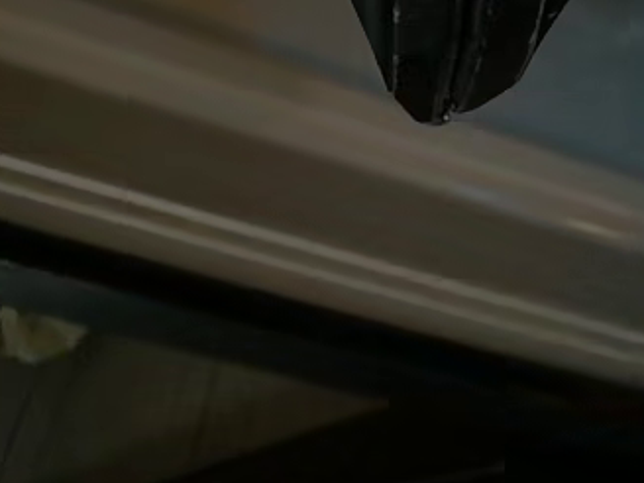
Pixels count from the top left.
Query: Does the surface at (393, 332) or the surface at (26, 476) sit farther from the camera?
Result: The surface at (26, 476) is farther.
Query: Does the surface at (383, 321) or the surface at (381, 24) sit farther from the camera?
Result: The surface at (383, 321) is farther.
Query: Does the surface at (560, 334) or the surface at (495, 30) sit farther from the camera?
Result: The surface at (560, 334) is farther.
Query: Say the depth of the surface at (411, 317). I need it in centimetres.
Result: It's roughly 18.1 cm from the lens.
